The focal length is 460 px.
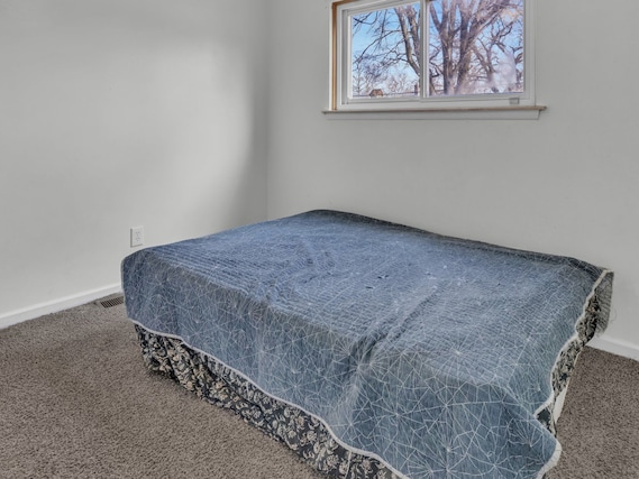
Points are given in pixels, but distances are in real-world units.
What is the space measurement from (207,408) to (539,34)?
6.90 feet

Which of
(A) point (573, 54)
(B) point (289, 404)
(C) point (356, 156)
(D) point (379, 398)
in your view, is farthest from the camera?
(C) point (356, 156)

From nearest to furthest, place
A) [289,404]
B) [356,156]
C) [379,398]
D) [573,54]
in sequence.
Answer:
1. [379,398]
2. [289,404]
3. [573,54]
4. [356,156]

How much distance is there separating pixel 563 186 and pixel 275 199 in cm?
191

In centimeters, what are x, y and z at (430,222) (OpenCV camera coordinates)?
(61, -9, 256)

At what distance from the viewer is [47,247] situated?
7.82 ft

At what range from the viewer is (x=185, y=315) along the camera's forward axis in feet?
5.57

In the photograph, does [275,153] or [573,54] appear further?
[275,153]

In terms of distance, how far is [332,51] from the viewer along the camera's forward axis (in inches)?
114

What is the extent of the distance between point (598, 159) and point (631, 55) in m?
0.42

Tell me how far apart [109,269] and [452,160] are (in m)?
1.99

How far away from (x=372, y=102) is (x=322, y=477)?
6.98 feet

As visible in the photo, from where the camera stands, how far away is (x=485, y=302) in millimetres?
1477

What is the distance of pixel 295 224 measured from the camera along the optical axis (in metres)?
2.53

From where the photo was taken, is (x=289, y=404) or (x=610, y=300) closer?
(x=289, y=404)

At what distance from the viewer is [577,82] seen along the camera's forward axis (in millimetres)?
1984

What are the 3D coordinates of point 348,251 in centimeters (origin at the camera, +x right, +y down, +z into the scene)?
(13, 5, 206)

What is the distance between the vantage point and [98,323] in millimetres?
2339

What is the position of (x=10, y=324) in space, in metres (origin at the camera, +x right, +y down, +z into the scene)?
(-1.51, 0.42, 2.29)

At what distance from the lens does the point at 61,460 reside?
1403 mm

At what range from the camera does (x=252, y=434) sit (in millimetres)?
1538

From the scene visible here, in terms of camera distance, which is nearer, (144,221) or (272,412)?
(272,412)

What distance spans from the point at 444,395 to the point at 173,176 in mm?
2274
